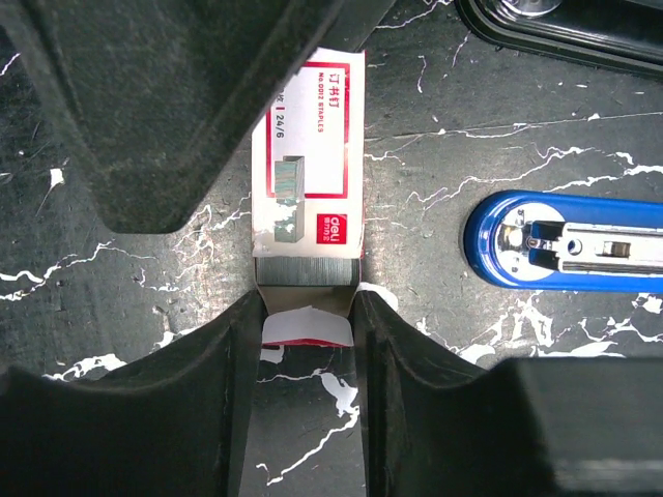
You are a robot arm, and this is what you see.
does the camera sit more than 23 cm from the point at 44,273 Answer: no
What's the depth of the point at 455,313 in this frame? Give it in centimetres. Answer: 15.8
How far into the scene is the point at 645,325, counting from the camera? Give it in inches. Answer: 6.4
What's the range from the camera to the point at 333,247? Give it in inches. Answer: 5.3
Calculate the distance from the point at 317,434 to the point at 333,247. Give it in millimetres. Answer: 78
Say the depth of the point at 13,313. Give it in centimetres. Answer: 14.9
